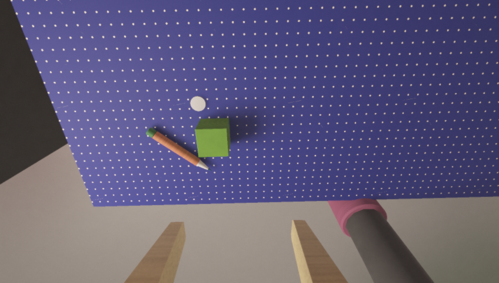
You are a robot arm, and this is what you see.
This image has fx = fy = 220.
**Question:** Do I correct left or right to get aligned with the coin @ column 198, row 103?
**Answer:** left

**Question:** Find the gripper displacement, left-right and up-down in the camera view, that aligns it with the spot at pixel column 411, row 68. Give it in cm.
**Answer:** right 25.2 cm, then up 4.1 cm

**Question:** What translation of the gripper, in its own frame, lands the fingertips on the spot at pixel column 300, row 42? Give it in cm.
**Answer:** right 8.2 cm, then up 7.5 cm, then forward 27.3 cm

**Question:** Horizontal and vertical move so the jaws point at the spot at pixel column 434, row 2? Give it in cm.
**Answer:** right 25.6 cm, then up 12.5 cm

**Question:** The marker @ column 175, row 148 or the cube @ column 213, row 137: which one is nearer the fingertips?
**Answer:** the cube

